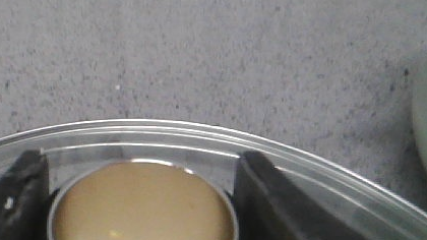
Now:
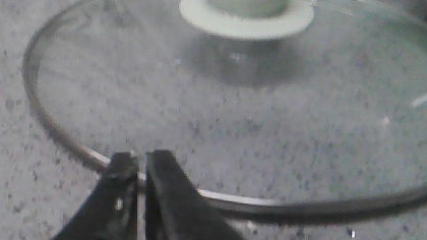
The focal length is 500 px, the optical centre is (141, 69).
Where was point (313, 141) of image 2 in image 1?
out of view
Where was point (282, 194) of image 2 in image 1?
out of view
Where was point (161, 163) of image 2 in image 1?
on the gripper
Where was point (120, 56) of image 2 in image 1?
out of view
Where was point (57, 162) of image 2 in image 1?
out of view
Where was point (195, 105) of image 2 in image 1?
out of view
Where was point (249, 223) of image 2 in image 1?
out of view
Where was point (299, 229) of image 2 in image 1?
out of view
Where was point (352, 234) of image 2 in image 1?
out of view
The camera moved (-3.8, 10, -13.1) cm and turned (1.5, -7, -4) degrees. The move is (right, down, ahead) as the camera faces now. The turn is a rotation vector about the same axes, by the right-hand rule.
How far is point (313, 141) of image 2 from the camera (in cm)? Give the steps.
In image 1: out of view, so can't triangulate
Depth by eye ≈ 22.8 cm
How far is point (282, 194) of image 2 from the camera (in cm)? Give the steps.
In image 1: out of view, so can't triangulate
Depth by eye ≈ 19.9 cm
